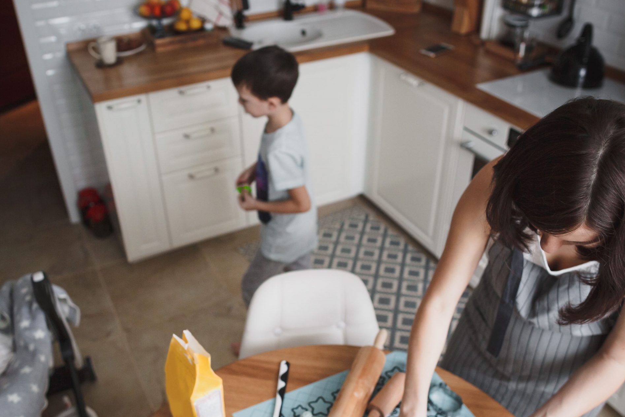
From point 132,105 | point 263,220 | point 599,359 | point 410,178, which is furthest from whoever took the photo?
point 410,178

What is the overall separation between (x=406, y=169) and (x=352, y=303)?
1365 millimetres

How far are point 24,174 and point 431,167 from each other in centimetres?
256

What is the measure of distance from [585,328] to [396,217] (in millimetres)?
1810

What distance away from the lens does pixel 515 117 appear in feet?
7.08

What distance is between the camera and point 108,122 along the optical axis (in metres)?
2.41

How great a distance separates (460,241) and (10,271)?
96.3 inches

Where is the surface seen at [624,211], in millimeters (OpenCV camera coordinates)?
(447, 5, 869)

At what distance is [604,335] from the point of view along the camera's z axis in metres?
1.30

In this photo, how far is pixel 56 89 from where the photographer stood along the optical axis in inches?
112

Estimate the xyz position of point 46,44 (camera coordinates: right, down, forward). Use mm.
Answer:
(-1240, -763, 2741)

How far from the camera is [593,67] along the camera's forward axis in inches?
92.2

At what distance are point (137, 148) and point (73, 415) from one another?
3.75 feet

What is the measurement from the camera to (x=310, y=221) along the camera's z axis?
1995mm

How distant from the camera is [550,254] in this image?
121 cm

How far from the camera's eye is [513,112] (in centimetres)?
219

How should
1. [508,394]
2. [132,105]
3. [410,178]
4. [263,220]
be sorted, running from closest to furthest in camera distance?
[508,394], [263,220], [132,105], [410,178]

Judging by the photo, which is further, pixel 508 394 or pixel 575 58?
pixel 575 58

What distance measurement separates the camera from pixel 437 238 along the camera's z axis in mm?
2783

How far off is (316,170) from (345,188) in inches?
9.6

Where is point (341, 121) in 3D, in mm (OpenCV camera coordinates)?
(142, -436, 2991)

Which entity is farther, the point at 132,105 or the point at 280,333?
the point at 132,105

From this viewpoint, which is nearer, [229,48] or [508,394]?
[508,394]
